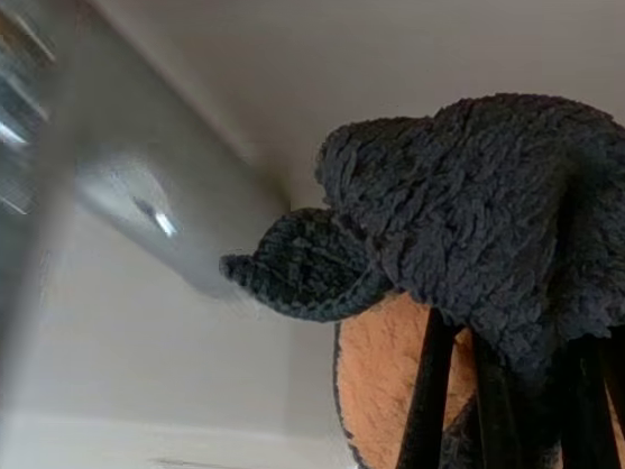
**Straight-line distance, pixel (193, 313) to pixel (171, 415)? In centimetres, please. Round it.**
4 cm

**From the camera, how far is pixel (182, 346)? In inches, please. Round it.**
11 in

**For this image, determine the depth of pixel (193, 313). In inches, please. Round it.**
11 in

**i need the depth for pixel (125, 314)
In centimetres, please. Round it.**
29 cm

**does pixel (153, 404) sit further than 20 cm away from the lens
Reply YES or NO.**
YES

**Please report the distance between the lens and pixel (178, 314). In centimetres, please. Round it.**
28 cm

